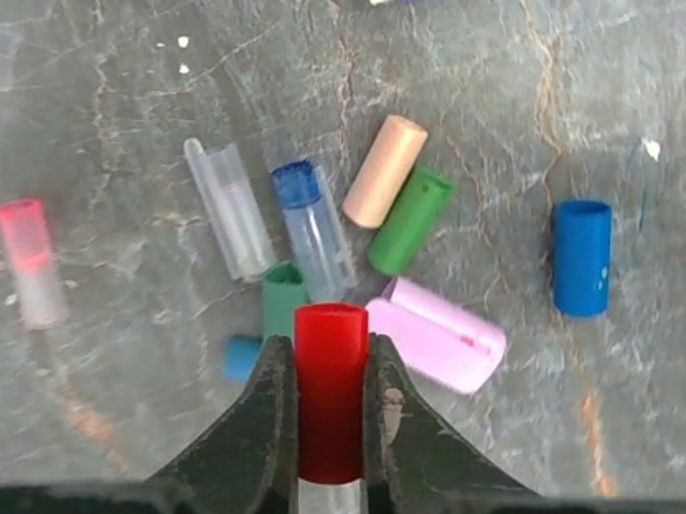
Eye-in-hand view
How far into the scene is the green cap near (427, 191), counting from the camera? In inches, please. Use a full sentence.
Relative to the camera, the green cap near (427, 191) sits at a depth of 7.6 inches.
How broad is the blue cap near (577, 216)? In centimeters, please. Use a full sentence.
Side to side, the width of the blue cap near (577, 216) is about 1.5 centimeters.
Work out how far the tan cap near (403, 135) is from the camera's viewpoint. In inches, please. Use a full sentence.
Seen from the camera, the tan cap near (403, 135) lies at a depth of 7.5 inches.
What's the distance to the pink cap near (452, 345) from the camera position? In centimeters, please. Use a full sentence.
Looking through the camera, the pink cap near (452, 345) is about 20.6 centimeters away.
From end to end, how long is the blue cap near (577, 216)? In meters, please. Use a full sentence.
The longest side of the blue cap near (577, 216) is approximately 0.033 meters.
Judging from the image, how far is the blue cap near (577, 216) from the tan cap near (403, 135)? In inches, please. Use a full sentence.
The vector from the blue cap near (577, 216) to the tan cap near (403, 135) has a length of 2.1 inches.
